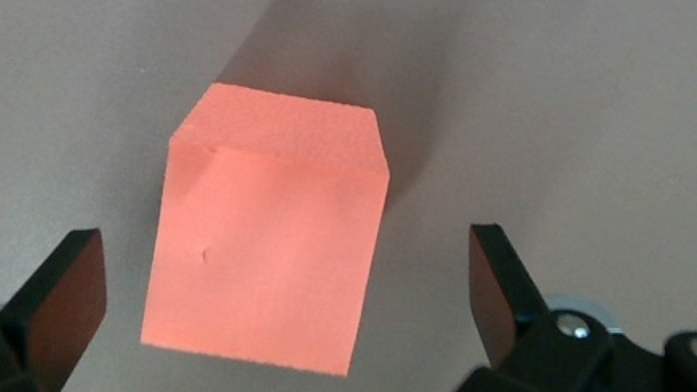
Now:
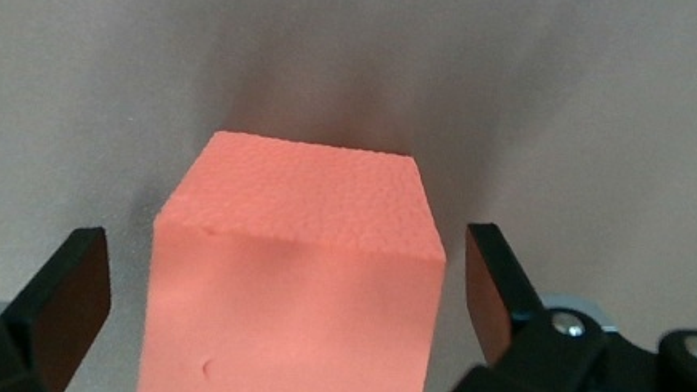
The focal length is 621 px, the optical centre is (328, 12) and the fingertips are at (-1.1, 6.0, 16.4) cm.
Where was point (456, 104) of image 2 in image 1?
[410, 68]
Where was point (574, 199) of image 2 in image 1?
[505, 148]
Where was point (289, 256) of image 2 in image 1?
[271, 171]
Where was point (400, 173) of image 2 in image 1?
[361, 119]
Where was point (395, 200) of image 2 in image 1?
[355, 137]
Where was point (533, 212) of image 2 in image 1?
[469, 158]
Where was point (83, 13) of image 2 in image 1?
out of view
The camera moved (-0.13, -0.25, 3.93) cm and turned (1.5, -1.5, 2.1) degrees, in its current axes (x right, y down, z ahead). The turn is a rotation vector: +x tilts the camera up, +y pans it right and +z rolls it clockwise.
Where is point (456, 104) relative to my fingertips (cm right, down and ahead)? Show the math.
Same point in image 1: (410, 68)
Lens distortion: small
Corrected for the turn = (410, 68) rotated by (-1.5, 1.5, -2.1) degrees = (429, 81)
Disparity in x = 429 − 456 = -27 px
Pixels from centre = 429 − 328 = 101 px
Depth = (focal length × move right − pixels from centre × move ahead) / disparity = (621 × (-0.13) − 101 × 3.93) / (-27) = (-80.73 − 396.93) / (-27) = -477.66 / (-27) = 17.7 cm
Right of the camera = (x − centre x) × depth / focal length = (456 − 328) × 17.7 / 621 = 3.6 cm
Down from the camera = (y − centre y) × depth / focal length = (104 − 12) × 17.7 / 621 = 2.6 cm
From the fingertips = (right, down, depth) − fingertips = (3.6, 2.6, 17.7) − (-1.1, 6.0, 16.4) = (4.7, -3.4, 1.3) cm
If I closed now, would that point be between the fingertips? no
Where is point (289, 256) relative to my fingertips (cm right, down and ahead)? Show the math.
Same point in image 1: (271, 171)
Lens distortion: small
Corrected for the turn = (271, 171) rotated by (-1.5, 1.5, -2.1) degrees = (293, 190)
Disparity in y = 190 − 256 = -66 px
Pixels from centre = 190 − 12 = 178 px
Depth = (focal length × move down − pixels from centre × move ahead) / disparity = (621 × (-0.25) − 178 × 3.93) / (-66) = (-155.25 − 699.54) / (-66) = -854.79 / (-66) = 13.0 cm
Right of the camera = (x − centre x) × depth / focal length = (289 − 328) × 13.0 / 621 = -0.8 cm
Down from the camera = (y − centre y) × depth / focal length = (256 − 12) × 13.0 / 621 = 5.1 cm
From the fingertips = (right, down, depth) − fingertips = (-0.8, 5.1, 13.0) − (-1.1, 6.0, 16.4) = (0.3, -0.9, -3.4) cm
If I closed now, would that point be between the fingertips? maybe
